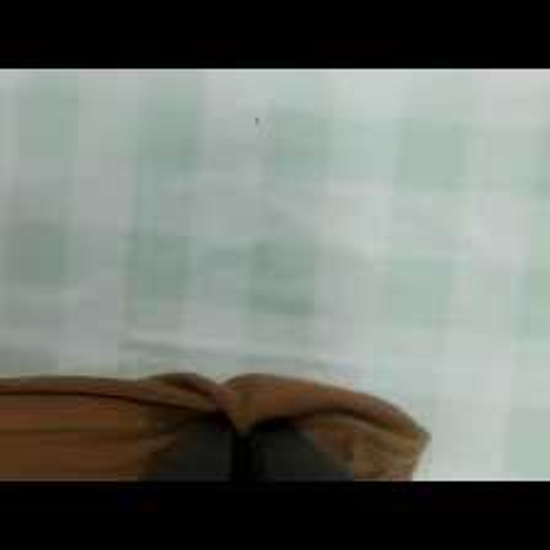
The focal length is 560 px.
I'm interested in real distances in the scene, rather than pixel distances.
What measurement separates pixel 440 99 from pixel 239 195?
134mm

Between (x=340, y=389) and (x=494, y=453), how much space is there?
9.9cm

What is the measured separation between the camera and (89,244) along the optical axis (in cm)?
35.7

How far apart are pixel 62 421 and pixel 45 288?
8.5cm

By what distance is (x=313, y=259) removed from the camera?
0.350 meters

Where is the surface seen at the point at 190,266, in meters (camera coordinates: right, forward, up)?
(-0.030, 0.353, 0.025)

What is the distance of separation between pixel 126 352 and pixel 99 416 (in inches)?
1.68

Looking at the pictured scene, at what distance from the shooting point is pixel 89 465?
349 millimetres

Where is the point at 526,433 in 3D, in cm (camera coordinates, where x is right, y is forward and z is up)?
(17.2, 33.7, -7.6)

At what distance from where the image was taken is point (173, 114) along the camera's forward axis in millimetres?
351

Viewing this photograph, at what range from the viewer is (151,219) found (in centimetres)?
35.4

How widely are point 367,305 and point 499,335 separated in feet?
0.262

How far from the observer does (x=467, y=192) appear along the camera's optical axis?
1.116ft

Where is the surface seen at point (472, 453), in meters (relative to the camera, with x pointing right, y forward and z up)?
(0.142, 0.342, -0.089)

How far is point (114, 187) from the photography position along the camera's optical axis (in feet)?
1.165

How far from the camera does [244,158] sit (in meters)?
0.351

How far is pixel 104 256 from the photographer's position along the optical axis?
357 millimetres

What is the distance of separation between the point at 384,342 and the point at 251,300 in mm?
85
